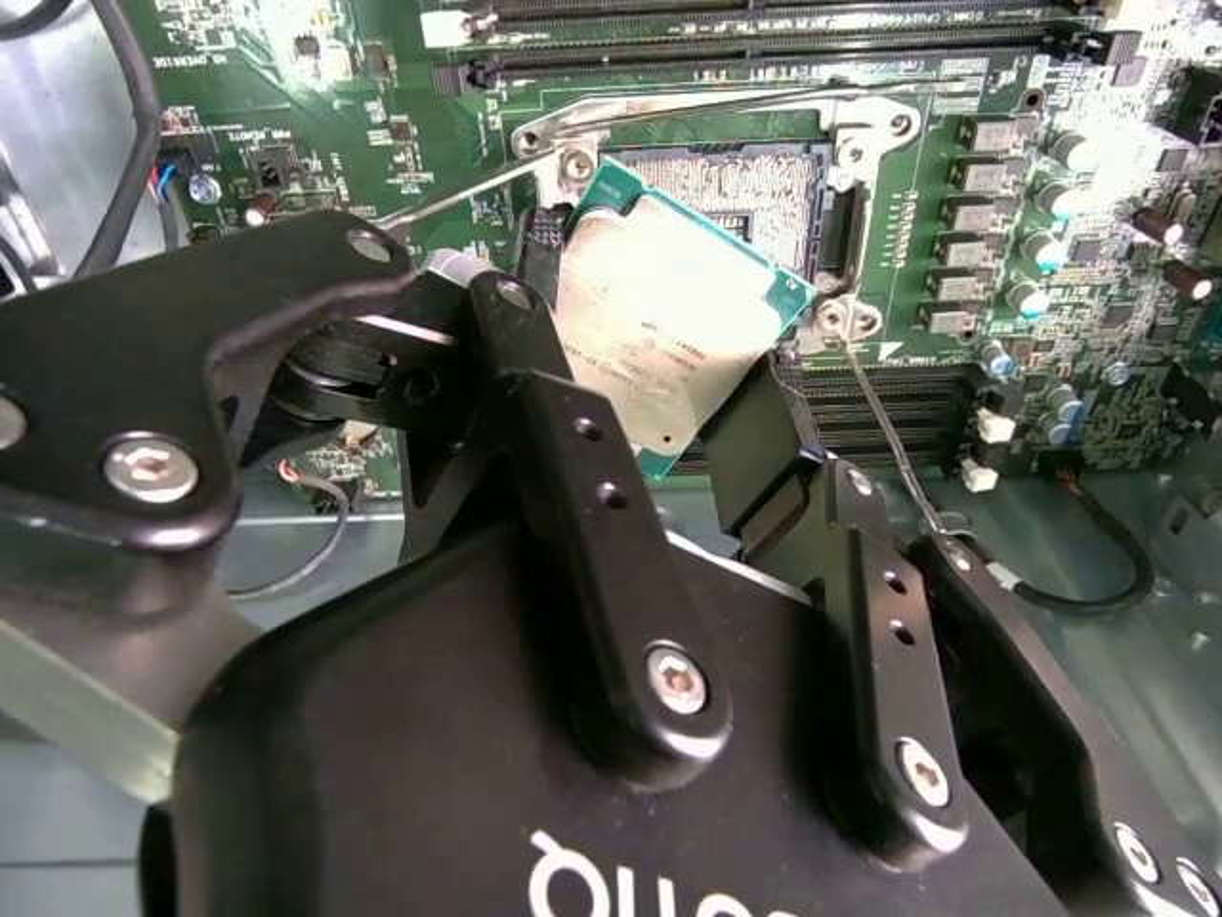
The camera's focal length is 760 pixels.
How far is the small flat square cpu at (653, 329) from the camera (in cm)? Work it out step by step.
Real span ≈ 4.3 cm
Endpoints: (557, 266), (738, 384)
Span in pixels = sqrt((738 - 557)^2 + (384 - 266)^2) = 216 px
Depth = focal length * real span / span in pixels = 760 * 4.3 / 216 = 15.1 cm
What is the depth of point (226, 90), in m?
0.181
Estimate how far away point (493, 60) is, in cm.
17.2
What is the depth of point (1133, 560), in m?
0.223
